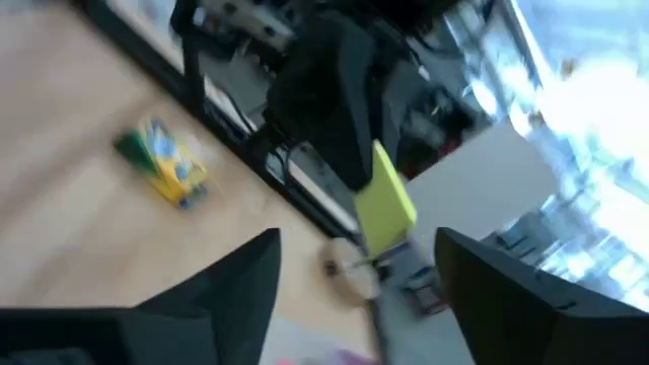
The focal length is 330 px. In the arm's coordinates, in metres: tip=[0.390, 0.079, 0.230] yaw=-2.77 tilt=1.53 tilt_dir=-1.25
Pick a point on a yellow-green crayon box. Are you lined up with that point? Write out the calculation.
Yellow-green crayon box: pixel (147, 146)
Going straight down, the gripper lands at: (357, 240)
Error right in the image ≈ -0.103 m
Error up in the image ≈ 0.276 m
Image right, in the arm's axes = (cos(yaw), sin(yaw)) = (cos(-2.77), sin(-2.77)) = (-0.932, -0.363)
Image up, in the arm's axes = (-sin(yaw), cos(yaw)) = (0.363, -0.932)
Move = error right * image right + error up * image up = -0.103 * (-0.932, -0.363) + 0.276 * (0.363, -0.932) = (0.196, -0.220) m
Target = tip + move = (0.390, 0.079) + (0.196, -0.220) = (0.586, -0.141) m
Distance to move = sqrt(0.196^2 + (-0.220)^2) = 0.295 m
Lined up (within 0.02 m)? 0.295 >= 0.02, so no
